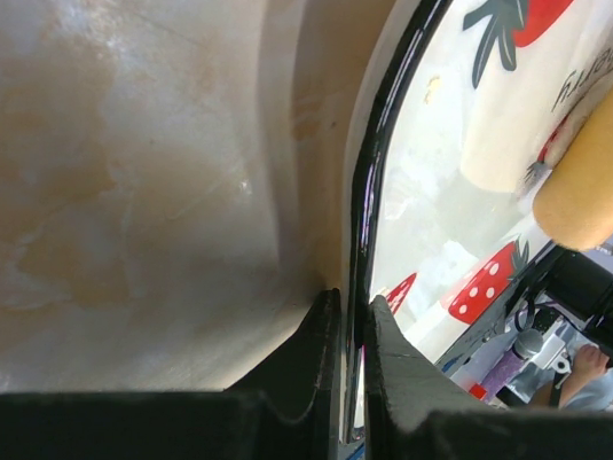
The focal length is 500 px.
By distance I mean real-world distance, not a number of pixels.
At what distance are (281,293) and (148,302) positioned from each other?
41 millimetres

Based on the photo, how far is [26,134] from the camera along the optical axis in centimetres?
5.8

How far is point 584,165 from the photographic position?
0.204m

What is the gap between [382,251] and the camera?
151 mm

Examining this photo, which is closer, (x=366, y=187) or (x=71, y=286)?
(x=71, y=286)

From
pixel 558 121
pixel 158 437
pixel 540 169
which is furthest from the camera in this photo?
pixel 540 169

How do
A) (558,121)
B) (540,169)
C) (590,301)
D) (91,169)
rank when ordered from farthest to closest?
1. (590,301)
2. (540,169)
3. (558,121)
4. (91,169)

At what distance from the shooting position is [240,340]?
0.126 m

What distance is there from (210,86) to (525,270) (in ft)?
1.262

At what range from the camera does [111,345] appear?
0.091 metres

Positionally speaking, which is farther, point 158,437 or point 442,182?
point 442,182

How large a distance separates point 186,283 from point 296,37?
4.9 cm

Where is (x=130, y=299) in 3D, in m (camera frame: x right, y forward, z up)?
(-0.030, 0.087, -0.012)

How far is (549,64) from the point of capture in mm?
153

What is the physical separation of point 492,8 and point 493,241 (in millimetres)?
167

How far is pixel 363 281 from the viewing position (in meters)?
0.128

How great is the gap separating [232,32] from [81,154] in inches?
0.99

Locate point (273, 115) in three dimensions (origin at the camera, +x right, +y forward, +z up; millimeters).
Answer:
(-5, 84, 19)

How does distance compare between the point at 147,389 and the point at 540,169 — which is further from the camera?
the point at 540,169

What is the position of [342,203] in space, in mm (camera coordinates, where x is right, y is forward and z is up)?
(9, 117, 6)

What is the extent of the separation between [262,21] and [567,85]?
0.507ft

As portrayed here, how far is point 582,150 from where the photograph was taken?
20.4cm

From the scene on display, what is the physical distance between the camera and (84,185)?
0.067 meters
